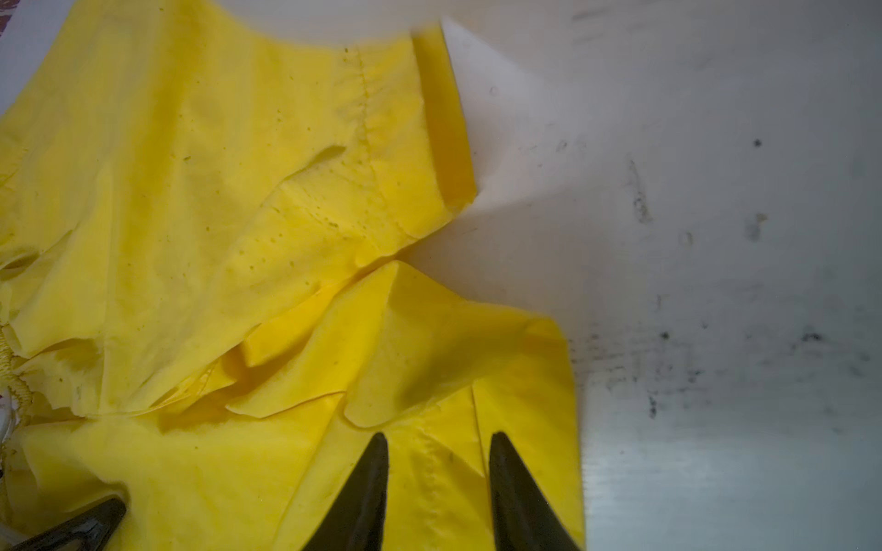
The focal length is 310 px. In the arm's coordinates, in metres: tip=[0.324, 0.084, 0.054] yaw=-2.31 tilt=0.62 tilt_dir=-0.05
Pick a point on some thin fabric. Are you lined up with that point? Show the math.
Thin fabric: at (224, 169)
Going straight down, the gripper lands at: (474, 399)
Offset right in the picture ≈ -0.140 m
Offset up in the picture ≈ 0.103 m
Picture right, in the arm's axes = (cos(yaw), sin(yaw)) = (cos(-2.31), sin(-2.31)) = (-0.674, -0.739)
Picture up, in the arm's axes = (-sin(yaw), cos(yaw)) = (0.739, -0.674)
Move = offset right * picture right + offset up * picture up = -0.140 * (-0.674, -0.739) + 0.103 * (0.739, -0.674) = (0.170, 0.034) m
Goal = tip + move = (0.324, 0.084) + (0.170, 0.034) = (0.494, 0.118) m
Length of the move = sqrt(0.170^2 + 0.034^2) = 0.173 m
Lined up (within 0.02 m)? 0.173 >= 0.02, so no
